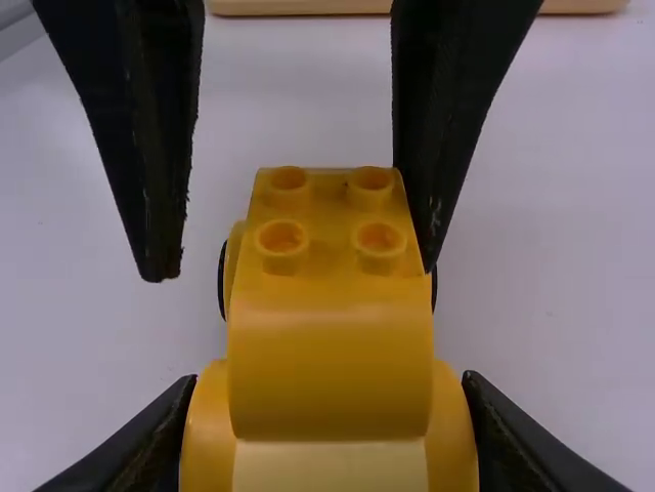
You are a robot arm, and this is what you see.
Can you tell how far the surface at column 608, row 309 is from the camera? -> Roughly 5.1 inches.
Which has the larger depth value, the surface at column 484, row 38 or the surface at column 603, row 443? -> It would be the surface at column 603, row 443.
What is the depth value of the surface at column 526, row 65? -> The depth is 10.2 inches.
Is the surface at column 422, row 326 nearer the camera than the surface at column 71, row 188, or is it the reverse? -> The closer one is the surface at column 422, row 326.
